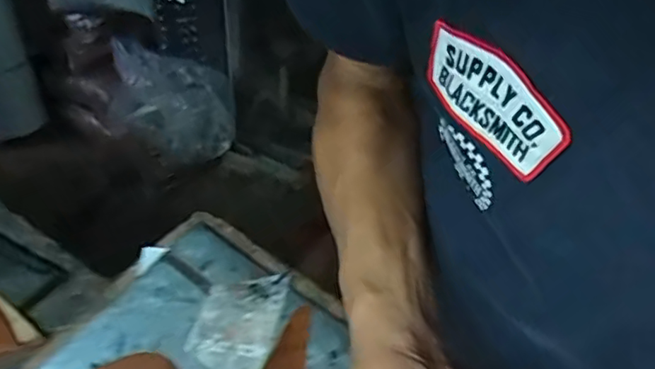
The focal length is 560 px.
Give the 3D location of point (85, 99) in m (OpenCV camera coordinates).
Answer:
(-0.790, -0.274, 1.925)

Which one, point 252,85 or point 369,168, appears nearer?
point 369,168

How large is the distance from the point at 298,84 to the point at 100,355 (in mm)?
1491

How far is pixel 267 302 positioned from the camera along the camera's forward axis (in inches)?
20.90

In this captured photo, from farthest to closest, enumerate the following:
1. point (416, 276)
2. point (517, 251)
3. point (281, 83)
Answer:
point (281, 83) > point (416, 276) > point (517, 251)

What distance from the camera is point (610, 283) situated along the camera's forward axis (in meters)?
0.251

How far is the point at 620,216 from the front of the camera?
0.231 metres

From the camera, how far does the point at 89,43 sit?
1.820 meters

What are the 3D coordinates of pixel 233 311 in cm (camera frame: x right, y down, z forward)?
(-8.7, 11.9, 52.7)

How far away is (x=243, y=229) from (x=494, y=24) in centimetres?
164.9

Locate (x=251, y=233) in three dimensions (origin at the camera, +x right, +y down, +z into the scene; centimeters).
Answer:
(-24.3, 16.0, 183.4)

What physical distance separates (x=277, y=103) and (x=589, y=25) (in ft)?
5.576

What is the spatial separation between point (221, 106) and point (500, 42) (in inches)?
62.00

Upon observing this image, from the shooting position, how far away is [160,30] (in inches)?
66.78

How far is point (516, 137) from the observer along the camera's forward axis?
0.253m

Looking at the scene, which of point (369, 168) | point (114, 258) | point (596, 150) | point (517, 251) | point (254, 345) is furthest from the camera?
point (114, 258)

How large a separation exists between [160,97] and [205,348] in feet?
4.405

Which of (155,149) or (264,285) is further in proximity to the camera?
(155,149)

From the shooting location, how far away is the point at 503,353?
1.129ft

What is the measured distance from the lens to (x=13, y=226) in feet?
2.163

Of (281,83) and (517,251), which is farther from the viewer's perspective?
(281,83)

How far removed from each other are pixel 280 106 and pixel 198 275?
53.74 inches

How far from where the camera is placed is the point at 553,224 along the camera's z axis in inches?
10.33
